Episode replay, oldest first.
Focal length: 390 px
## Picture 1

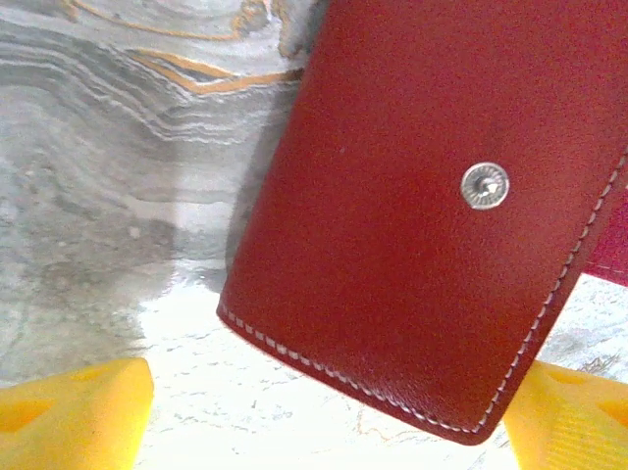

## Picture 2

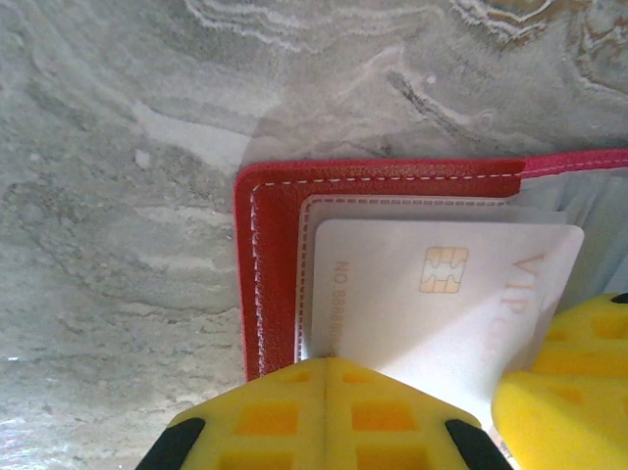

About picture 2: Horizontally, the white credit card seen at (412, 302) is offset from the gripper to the right.
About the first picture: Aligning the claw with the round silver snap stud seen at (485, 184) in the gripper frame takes 31 mm to the right and 48 mm up.
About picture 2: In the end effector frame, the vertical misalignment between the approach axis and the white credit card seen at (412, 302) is 21 mm up.
